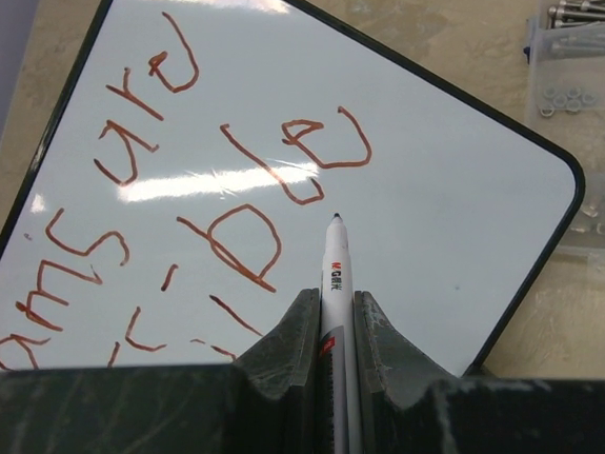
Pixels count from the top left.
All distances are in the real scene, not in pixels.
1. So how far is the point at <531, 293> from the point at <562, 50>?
177 millimeters
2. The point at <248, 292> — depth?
282 millimeters
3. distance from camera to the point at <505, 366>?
306 millimeters
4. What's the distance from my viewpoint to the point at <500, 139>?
254 millimeters
